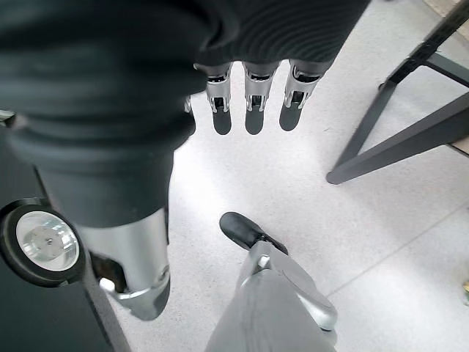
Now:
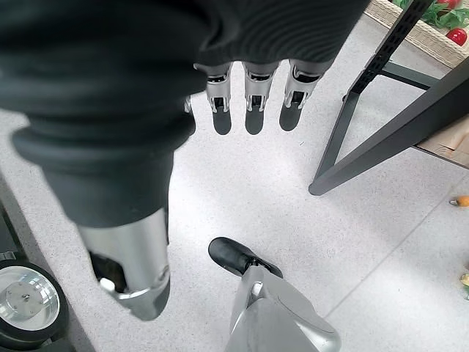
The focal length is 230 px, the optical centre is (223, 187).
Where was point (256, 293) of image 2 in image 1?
[262, 265]
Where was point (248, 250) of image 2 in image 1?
[257, 227]
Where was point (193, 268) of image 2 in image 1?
[203, 237]
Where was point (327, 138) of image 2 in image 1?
[354, 127]
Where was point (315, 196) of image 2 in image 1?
[331, 185]
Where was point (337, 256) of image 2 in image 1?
[343, 245]
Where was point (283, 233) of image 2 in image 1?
[294, 216]
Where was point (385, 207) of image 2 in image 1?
[402, 204]
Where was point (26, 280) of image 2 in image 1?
[49, 225]
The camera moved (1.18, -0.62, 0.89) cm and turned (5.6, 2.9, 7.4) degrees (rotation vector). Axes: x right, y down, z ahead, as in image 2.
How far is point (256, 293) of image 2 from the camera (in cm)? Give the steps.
Match in image 1: (262, 265)
Lens distortion: small
With the camera's turn undone = (262, 265) rotated by (-5.6, -2.9, -7.4) degrees = (263, 285)
Shift in y = 285 − 293 = -8 px, too small to triangulate
Estimated depth ≈ 27.6 cm
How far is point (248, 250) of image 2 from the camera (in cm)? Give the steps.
Match in image 1: (257, 227)
Lens distortion: small
With the camera's turn undone = (257, 227) rotated by (-5.6, -2.9, -7.4) degrees = (252, 246)
Shift in x = 252 − 248 = 4 px, too small to triangulate
Estimated depth ≈ 53.0 cm
